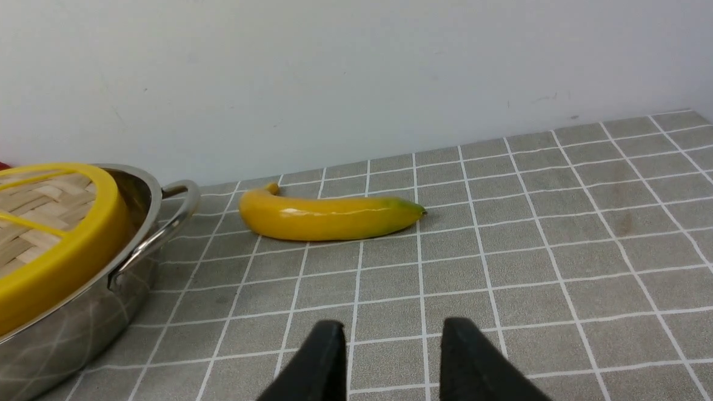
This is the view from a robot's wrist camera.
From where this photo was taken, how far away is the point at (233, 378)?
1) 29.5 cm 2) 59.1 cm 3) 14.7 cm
1)
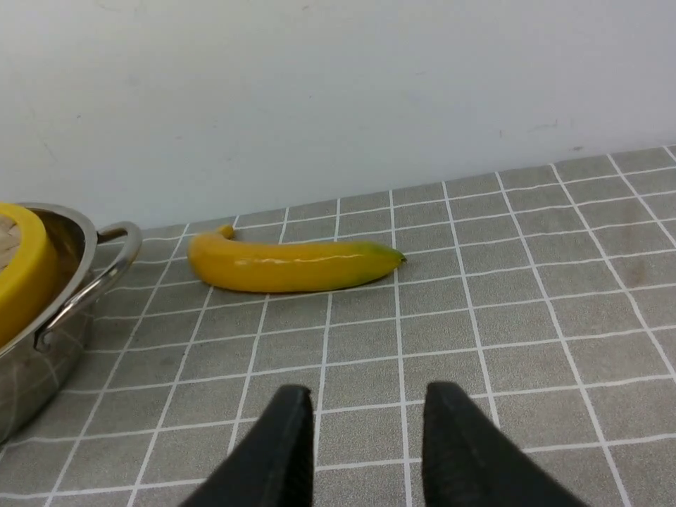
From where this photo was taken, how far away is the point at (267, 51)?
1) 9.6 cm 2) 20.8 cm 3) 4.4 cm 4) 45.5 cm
4)
